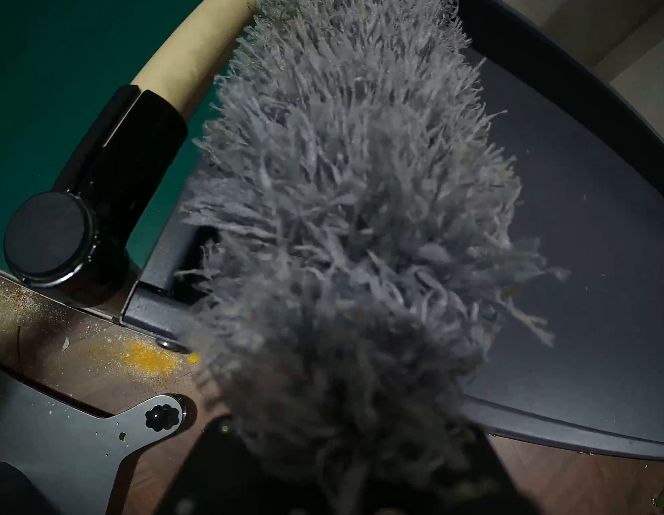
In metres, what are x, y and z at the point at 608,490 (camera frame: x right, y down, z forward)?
(1.226, 1.029, 1.079)

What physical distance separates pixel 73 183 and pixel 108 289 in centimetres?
3.6

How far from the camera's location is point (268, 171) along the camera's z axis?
8.1 centimetres

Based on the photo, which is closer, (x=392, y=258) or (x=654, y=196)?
(x=392, y=258)

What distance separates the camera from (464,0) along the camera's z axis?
26.6 centimetres

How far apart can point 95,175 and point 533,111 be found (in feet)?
1.25

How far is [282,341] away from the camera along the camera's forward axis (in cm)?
6.6

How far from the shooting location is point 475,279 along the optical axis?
2.87 inches

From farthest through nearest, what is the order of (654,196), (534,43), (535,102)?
(654,196), (535,102), (534,43)

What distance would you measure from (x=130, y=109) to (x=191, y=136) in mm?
145

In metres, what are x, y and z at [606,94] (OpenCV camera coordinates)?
(0.291, -0.177, 0.290)

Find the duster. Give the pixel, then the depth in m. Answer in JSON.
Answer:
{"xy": [350, 175], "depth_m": 0.077}

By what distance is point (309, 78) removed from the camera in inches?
3.50

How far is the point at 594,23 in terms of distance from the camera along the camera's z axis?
43.45 inches

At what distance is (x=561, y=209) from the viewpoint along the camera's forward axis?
28.6 cm

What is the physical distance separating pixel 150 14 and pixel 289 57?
0.961 ft

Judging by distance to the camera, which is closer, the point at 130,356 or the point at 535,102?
the point at 535,102

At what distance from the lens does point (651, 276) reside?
1.021ft
